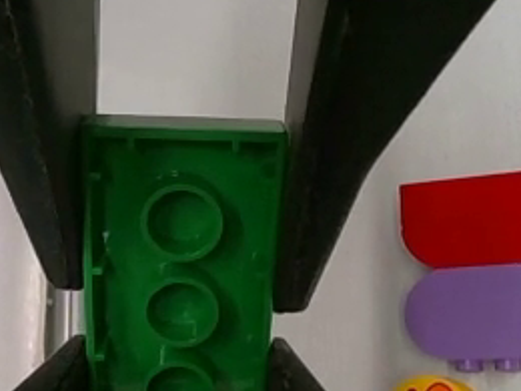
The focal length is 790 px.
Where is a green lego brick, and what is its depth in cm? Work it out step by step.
Pixel: (183, 189)
Edges: (86, 292), (271, 297)
Size in the image = √((271 − 86)² + (297 − 292)²) = 185 px
True size ≈ 3.1 cm
Depth = focal length × true size / size in the image = 790 × 3.1 / 185 = 13.2 cm
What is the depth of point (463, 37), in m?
0.086
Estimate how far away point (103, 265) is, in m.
0.132
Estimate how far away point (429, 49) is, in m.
0.087
